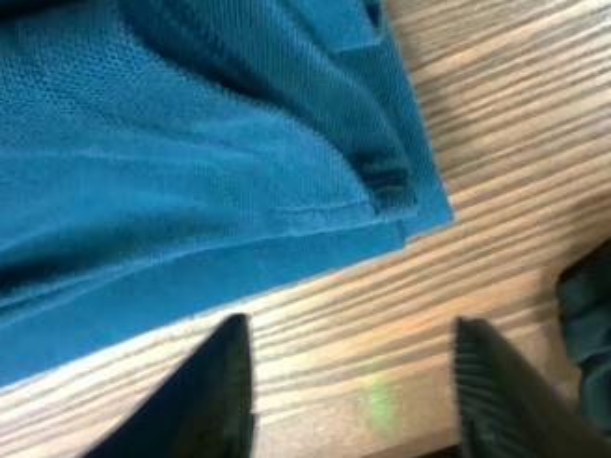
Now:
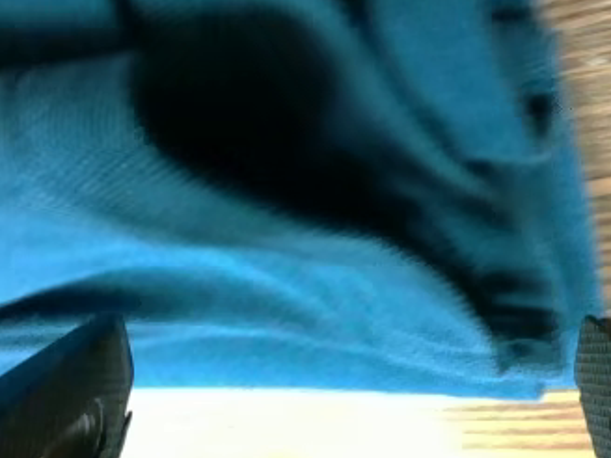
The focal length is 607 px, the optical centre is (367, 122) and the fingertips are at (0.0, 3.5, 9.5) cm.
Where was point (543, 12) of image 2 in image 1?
out of view
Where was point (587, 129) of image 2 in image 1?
[401, 34]
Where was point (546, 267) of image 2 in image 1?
[392, 137]
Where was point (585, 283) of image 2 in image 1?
[418, 144]
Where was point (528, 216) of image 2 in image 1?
[374, 96]
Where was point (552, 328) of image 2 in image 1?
[404, 179]
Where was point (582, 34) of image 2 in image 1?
out of view
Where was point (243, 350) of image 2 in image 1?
[161, 278]
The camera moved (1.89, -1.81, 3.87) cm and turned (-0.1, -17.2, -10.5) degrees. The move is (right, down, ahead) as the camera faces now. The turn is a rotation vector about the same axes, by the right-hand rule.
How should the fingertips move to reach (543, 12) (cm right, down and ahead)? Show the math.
Same point in image 1: out of view, so can't triangulate
Depth: about 9.9 cm
Right of the camera = (x - centre x) * depth / focal length = (543 - 367) * 9.9 / 607 = 2.9 cm
Down from the camera = (y - centre y) * depth / focal length = (12 - 122) * 9.9 / 607 = -1.8 cm
Offset = (right, down, depth) - fingertips = (2.9, -1.8, 9.9) - (0.0, 3.5, 9.5) = (2.9, -5.3, 0.4) cm
Is that point where the fingertips would close? no
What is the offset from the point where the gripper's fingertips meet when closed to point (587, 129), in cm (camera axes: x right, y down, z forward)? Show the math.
Same point in image 1: (401, 34)
Lens distortion: small
Without the rotation = (401, 34) rotated by (0.1, 17.2, 10.5) degrees = (609, 53)
Shift in y = 53 - 129 = -76 px
Pixels from centre = 53 - 122 = -69 px
Depth = (focal length * move down - pixels from centre * move ahead) / shift = (607 * (-1.81) - (-69) * 3.87) / (-76) = (-1098.67 - (-267.03)) / (-76) = -831.64 / (-76) = 10.9 cm
Right of the camera = (x - centre x) * depth / focal length = (587 - 367) * 10.9 / 607 = 4.0 cm
Down from the camera = (y - centre y) * depth / focal length = (129 - 122) * 10.9 / 607 = 0.1 cm
Offset = (right, down, depth) - fingertips = (4.0, 0.1, 10.9) - (0.0, 3.5, 9.5) = (4.0, -3.4, 1.4) cm
Is that point where the fingertips would close? no
